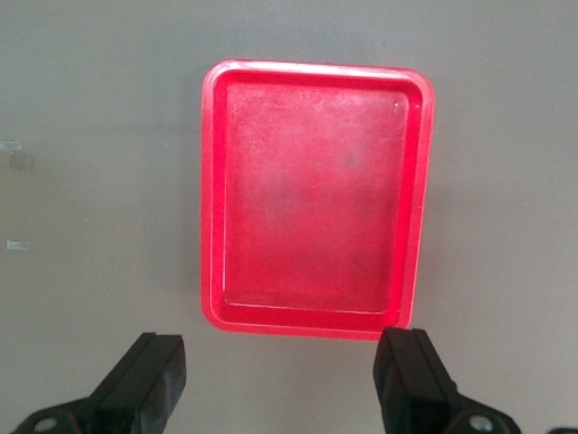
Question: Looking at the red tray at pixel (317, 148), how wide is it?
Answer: Close to 10.3 inches.

